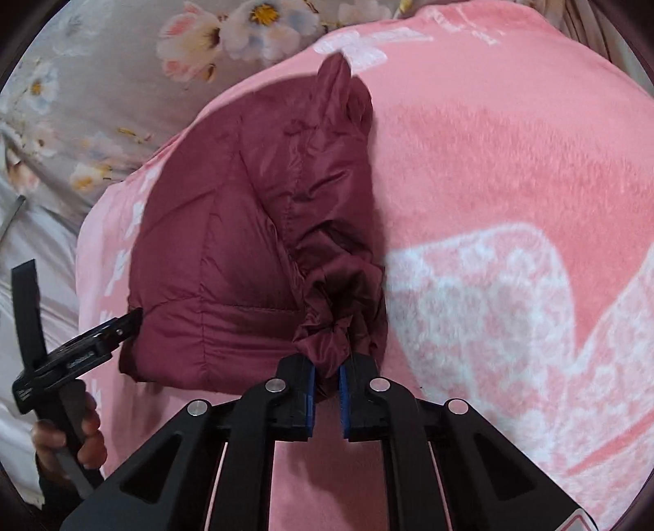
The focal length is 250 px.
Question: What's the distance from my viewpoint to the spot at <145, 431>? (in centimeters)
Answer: 18.0cm

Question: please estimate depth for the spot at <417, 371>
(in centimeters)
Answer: 11.3cm

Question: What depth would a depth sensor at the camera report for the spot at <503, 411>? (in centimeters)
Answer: 8.4cm

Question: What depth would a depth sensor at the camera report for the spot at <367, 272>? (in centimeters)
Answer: 11.9cm

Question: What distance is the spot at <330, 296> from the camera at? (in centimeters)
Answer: 11.6cm

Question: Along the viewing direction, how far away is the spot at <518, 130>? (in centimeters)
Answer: 13.3cm

